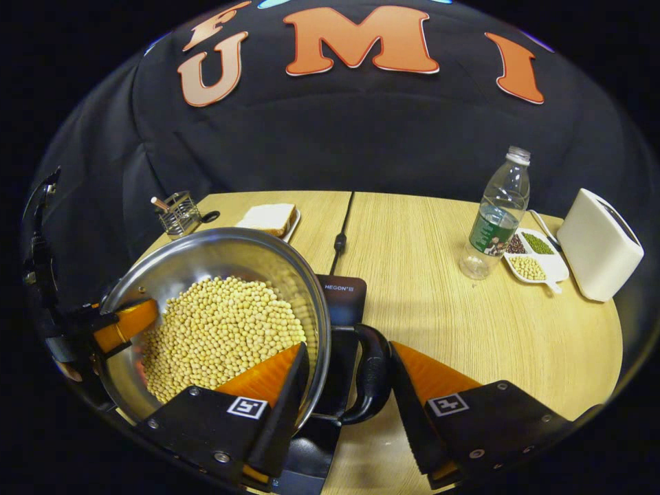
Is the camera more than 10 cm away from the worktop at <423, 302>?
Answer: yep
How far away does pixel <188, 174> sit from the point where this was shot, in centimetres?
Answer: Close to 64.6 cm.
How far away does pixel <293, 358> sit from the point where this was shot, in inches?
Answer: Estimated at 4.4 in.
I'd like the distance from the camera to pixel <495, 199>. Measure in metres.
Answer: 0.209 m from the camera.
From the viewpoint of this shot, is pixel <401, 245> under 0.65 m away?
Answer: yep
